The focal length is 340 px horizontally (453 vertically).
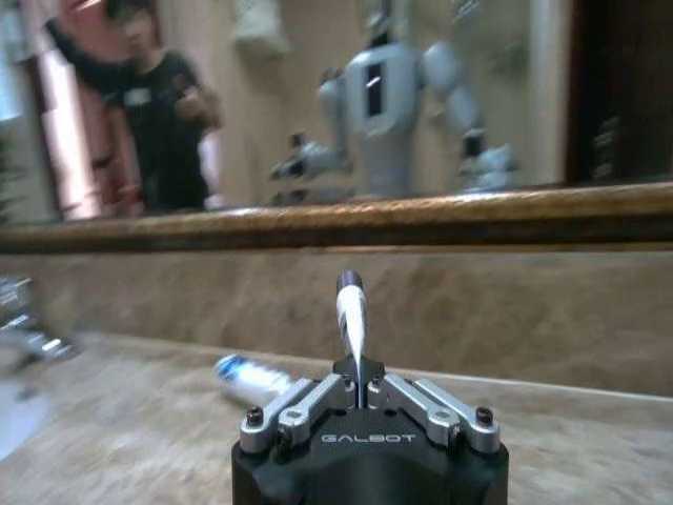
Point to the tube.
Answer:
(351, 314)

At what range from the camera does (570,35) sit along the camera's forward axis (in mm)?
1186

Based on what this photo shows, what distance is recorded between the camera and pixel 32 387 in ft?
1.776

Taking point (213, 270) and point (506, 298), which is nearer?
point (506, 298)

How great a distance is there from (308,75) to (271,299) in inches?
86.53

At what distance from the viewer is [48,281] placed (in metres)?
0.680

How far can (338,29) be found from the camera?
2.338 meters

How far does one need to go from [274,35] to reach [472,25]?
4.397 feet

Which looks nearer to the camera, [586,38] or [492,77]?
[586,38]

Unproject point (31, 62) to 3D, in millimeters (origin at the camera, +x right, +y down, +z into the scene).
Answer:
(-1371, -654, 1506)

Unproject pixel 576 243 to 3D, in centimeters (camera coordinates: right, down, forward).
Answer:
(24.8, -1.2, 35.5)

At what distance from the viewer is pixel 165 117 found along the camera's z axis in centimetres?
150.7

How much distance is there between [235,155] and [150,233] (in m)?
1.828

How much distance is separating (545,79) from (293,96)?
1.662 meters

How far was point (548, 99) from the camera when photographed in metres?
1.307

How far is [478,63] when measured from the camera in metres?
2.115

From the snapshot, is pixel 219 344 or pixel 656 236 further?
pixel 219 344

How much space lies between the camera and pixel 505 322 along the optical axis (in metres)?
0.384
